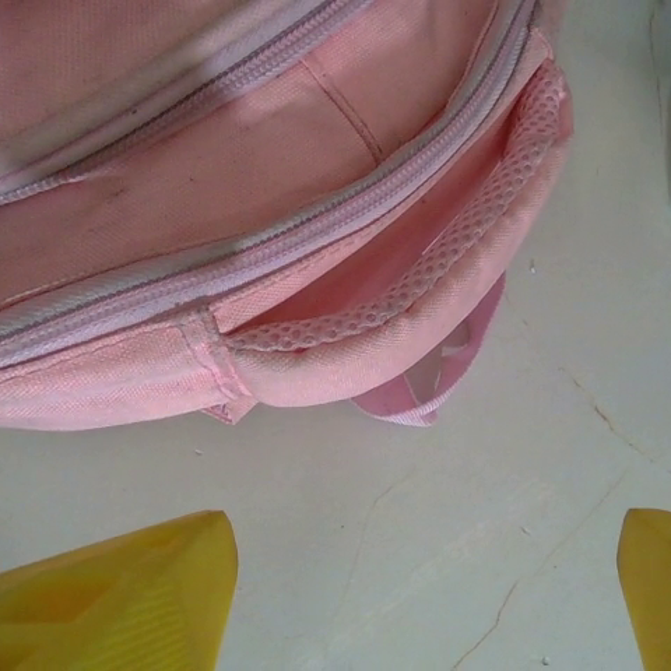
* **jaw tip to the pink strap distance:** 10.1 centimetres.
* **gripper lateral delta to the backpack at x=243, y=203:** 4.2 centimetres left.
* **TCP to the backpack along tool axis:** 5.8 centimetres.
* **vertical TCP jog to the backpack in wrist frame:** 4.3 centimetres up.
